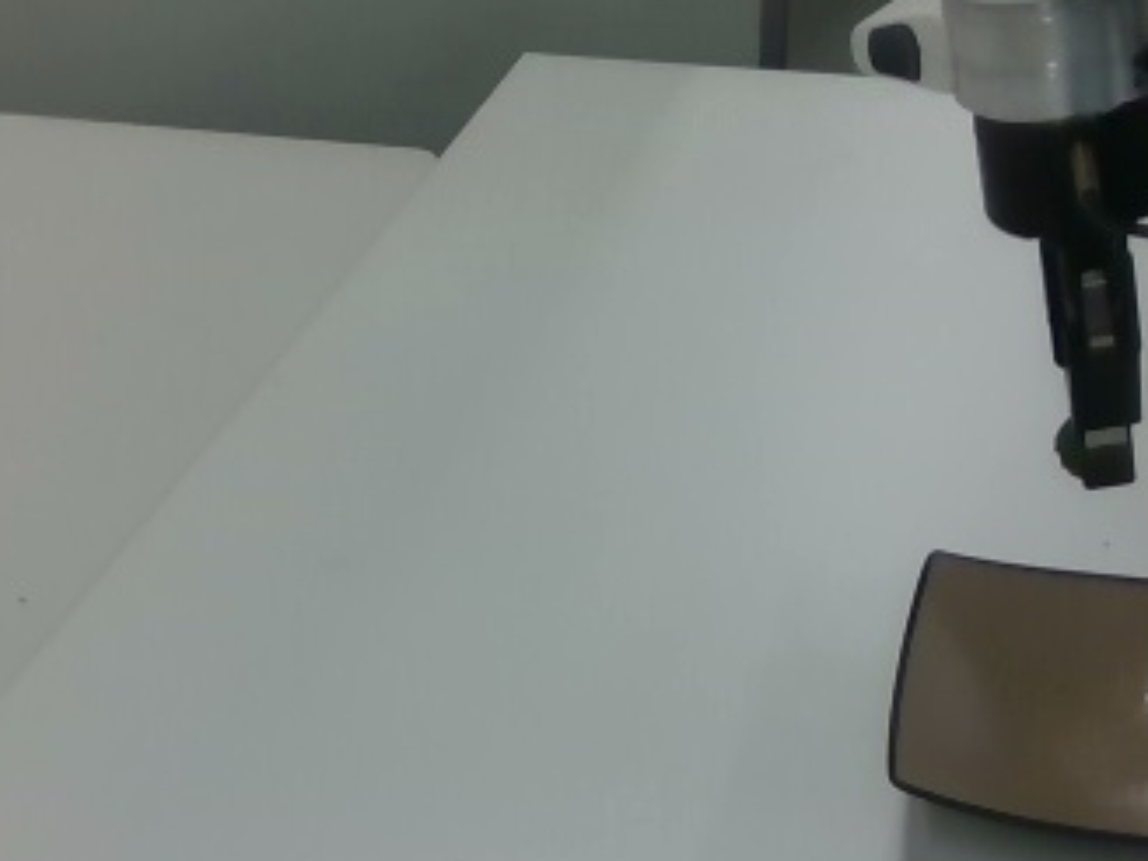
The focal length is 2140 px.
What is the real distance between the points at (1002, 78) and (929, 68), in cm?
4.6
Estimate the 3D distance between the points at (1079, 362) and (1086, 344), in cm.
0.7
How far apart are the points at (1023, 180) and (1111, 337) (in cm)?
7.1
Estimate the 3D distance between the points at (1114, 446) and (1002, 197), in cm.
12.6
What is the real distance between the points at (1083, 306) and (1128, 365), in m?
0.030
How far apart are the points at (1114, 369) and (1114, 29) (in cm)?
13.4
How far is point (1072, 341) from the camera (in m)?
0.844
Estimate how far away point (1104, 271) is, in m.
0.849
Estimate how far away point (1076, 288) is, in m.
0.853
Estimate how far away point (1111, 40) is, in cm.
78.9
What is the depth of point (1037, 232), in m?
0.849
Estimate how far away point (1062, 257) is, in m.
0.853
